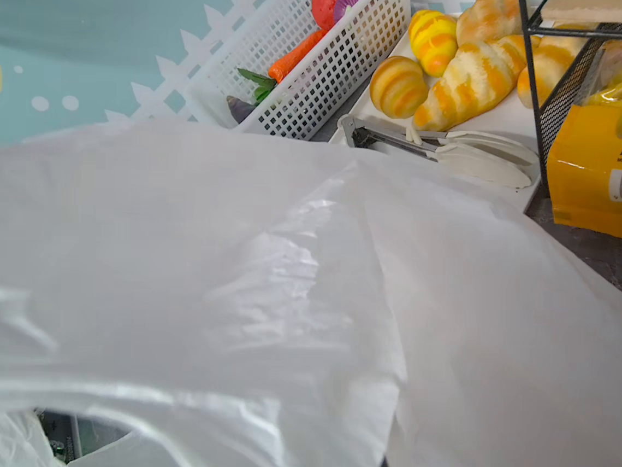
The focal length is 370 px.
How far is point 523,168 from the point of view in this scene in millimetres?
303

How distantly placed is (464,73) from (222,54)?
1.390 feet

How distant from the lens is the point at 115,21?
1.983 feet

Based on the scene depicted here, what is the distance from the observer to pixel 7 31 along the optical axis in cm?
54.9

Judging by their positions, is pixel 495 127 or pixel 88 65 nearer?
pixel 495 127

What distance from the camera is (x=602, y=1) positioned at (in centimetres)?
15.9

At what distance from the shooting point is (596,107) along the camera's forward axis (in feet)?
0.762

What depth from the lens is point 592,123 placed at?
228mm

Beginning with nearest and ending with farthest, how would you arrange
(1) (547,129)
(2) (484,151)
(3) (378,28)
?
(1) (547,129) < (2) (484,151) < (3) (378,28)

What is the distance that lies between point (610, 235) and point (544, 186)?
5.9 centimetres

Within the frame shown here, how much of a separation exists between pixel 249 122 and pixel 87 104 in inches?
13.58

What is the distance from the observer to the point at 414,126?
1.319 ft

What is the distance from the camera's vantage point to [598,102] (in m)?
0.234

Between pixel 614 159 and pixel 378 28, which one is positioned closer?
pixel 614 159

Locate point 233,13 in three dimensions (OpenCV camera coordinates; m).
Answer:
(-0.140, -0.382, 0.688)

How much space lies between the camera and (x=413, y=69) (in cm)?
43.0

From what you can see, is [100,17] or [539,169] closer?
[539,169]

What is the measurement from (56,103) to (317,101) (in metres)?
0.416

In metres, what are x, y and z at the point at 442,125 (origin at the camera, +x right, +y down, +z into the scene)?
(0.145, -0.111, 0.385)

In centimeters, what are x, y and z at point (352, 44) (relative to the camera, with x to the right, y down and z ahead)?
(5.6, -23.3, 47.3)

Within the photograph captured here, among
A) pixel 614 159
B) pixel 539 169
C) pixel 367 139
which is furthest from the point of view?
pixel 367 139

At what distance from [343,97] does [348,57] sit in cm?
5.3

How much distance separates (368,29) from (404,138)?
18.5 cm
